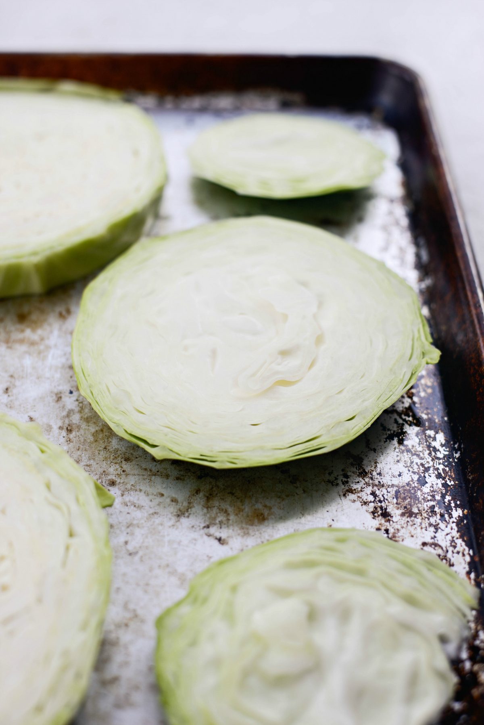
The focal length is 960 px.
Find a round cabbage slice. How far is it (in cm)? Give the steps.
Location: (247, 341)
Edge pixels: (72, 350), (426, 333)
Size in the image = sqrt((426 - 72)**2 + (350 - 333)**2) = 354 px
Actual size ~ 15.5 cm
Depth = focal length * actual size / size in the image = 960 * 15.5 / 354 = 42.0 cm
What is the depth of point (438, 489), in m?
0.40
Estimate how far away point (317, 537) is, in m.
0.36
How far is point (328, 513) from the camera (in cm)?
38.7
